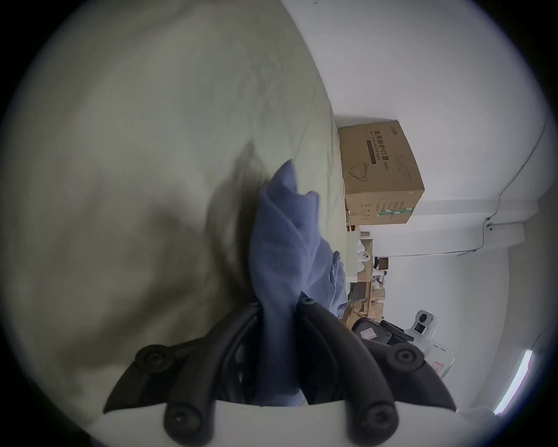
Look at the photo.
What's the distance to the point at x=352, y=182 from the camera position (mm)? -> approximately 906 mm
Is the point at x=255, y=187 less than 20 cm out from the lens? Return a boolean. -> true
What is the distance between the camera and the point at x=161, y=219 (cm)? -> approximately 7.1 cm
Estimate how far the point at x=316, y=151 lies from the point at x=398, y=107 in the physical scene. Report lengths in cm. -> approximately 106.6 cm
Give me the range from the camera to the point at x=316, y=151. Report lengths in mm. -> approximately 340 mm
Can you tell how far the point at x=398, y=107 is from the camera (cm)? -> approximately 75.4 cm
